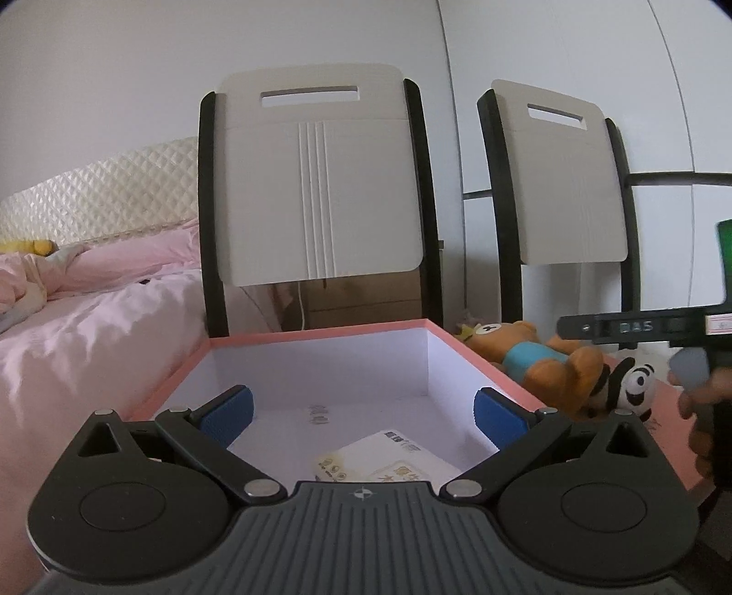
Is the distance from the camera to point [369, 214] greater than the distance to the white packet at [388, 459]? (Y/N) Y
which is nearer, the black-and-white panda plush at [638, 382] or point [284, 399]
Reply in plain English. It looks like the black-and-white panda plush at [638, 382] is nearer.
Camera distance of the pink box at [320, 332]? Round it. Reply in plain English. 45 cm or so.
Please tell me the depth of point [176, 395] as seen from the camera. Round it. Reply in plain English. Its depth is about 30 cm.
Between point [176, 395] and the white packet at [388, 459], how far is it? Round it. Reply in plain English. Somewhere around 21 cm.
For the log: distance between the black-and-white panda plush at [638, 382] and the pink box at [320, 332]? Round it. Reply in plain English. The distance is about 39 cm.
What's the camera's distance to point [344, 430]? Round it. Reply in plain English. 41 cm from the camera.
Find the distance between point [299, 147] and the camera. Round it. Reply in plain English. Looks like 45 cm.
